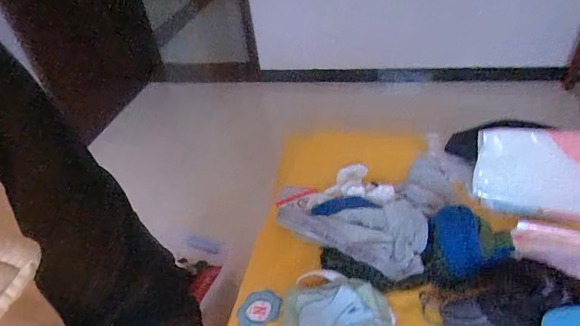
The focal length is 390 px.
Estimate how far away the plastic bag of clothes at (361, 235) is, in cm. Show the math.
Opposite edges: (279, 223), (426, 217)
Real size ≈ 29.7 cm
Apparent size = sqrt((426 - 279)^2 + (223 - 217)^2) = 147 px
Distance = focal length * real size / apparent size = 390 * 29.7 / 147 = 78.8 cm
